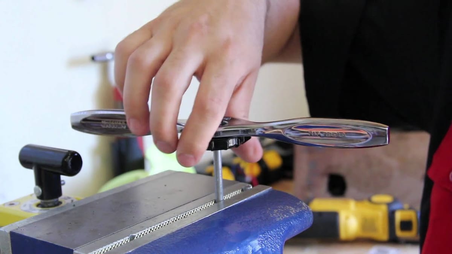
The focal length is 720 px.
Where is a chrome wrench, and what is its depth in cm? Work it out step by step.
Location: (249, 130)
Opposite edges: (72, 127), (387, 136)
Size in pixels = sqrt((387 - 72)**2 + (136 - 127)**2) = 315 px
Physical size ~ 24.4 cm
Distance from the camera = focal length * physical size / size in pixels = 720 * 24.4 / 315 = 55.8 cm
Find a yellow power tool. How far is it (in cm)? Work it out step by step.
Location: (363, 219)
Opposite edges: (313, 218), (418, 220)
Size in pixels = sqrt((418 - 313)**2 + (220 - 218)**2) = 105 px
Physical size ~ 17.2 cm
Distance from the camera = focal length * physical size / size in pixels = 720 * 17.2 / 105 = 117.9 cm
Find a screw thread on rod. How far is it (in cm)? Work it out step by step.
Location: (218, 175)
Opposite edges: (217, 150), (219, 201)
Size in pixels = sqrt((219 - 217)**2 + (201 - 150)**2) = 51 px
Physical size ~ 4.4 cm
Distance from the camera = focal length * physical size / size in pixels = 720 * 4.4 / 51 = 62.1 cm
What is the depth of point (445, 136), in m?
0.711
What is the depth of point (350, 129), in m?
0.534
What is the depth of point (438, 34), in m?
0.751
